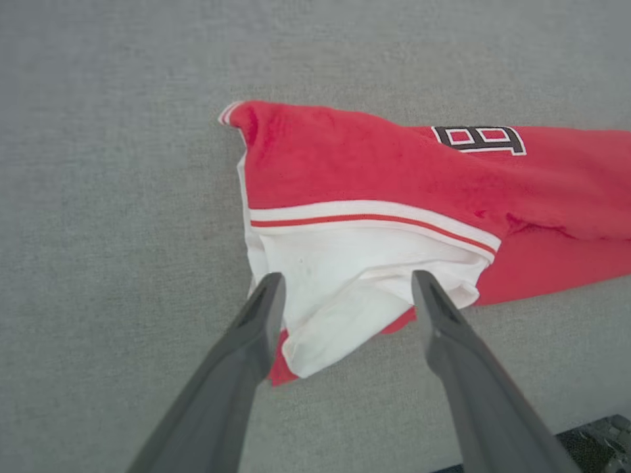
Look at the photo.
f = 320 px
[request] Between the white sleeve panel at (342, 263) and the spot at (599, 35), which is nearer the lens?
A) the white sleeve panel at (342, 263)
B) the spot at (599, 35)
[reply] A
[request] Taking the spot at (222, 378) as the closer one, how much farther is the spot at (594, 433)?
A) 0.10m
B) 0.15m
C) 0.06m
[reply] B
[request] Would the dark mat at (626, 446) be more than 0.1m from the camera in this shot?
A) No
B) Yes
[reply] B
